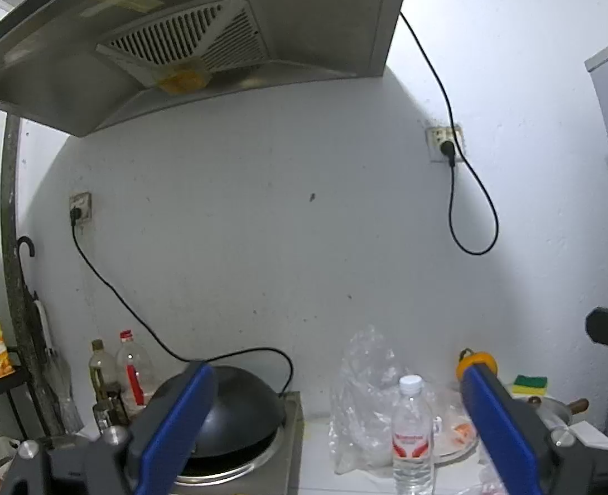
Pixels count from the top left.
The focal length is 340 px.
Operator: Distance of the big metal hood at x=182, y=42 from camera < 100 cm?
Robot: Yes.
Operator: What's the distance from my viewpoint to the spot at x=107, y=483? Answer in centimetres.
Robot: The depth is 5.4 cm.
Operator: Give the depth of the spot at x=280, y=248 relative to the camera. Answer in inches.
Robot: Approximately 31.3 in.
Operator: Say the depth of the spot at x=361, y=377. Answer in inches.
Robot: It's roughly 21.4 in from the lens.
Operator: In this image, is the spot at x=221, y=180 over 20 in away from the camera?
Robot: Yes.
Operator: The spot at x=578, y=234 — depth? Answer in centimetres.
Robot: Roughly 71.3 cm.
